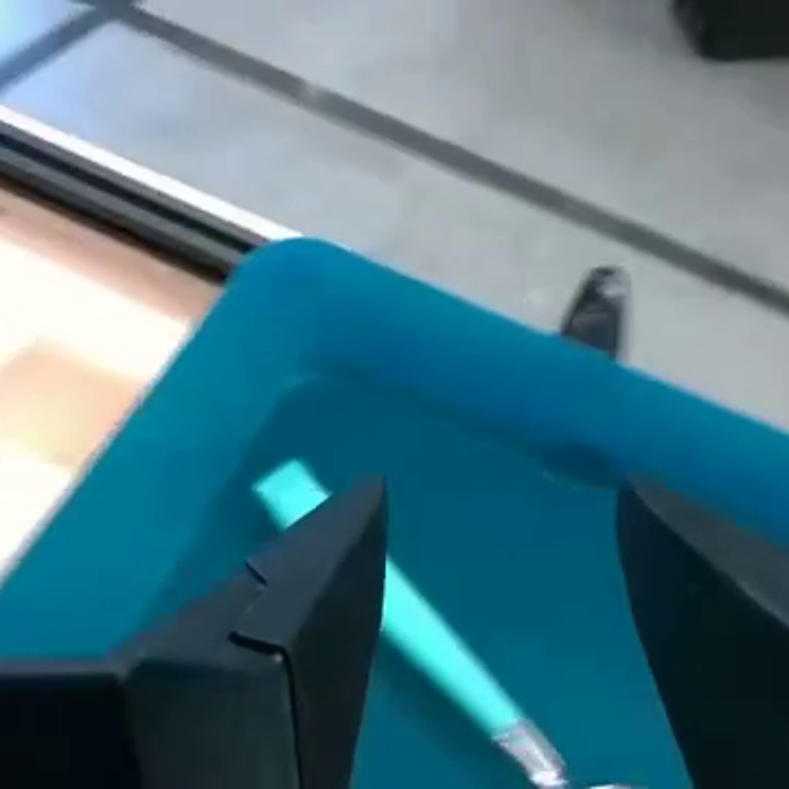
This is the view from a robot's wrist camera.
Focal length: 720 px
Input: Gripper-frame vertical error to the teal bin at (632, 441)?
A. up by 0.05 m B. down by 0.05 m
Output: B.
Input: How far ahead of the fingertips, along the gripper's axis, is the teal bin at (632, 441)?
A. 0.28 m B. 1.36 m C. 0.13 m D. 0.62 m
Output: C.
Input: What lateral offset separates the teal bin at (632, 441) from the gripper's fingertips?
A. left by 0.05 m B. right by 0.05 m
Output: B.
